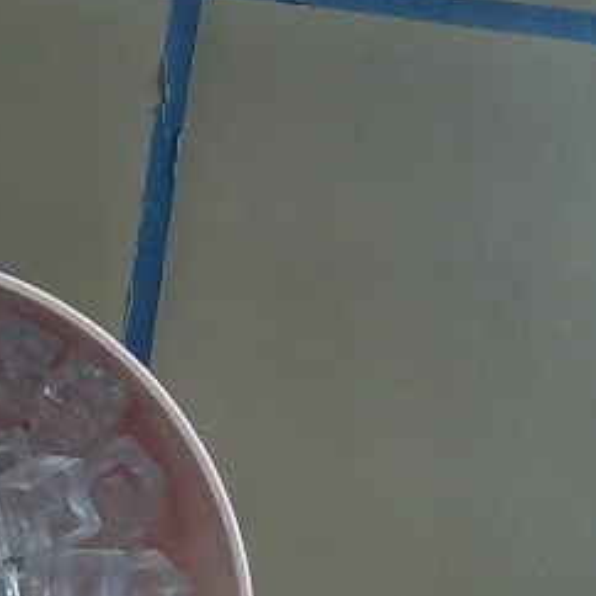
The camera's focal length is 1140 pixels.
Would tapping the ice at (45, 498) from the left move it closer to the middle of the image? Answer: Yes.
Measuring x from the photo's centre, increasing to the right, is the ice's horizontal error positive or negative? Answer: Negative.
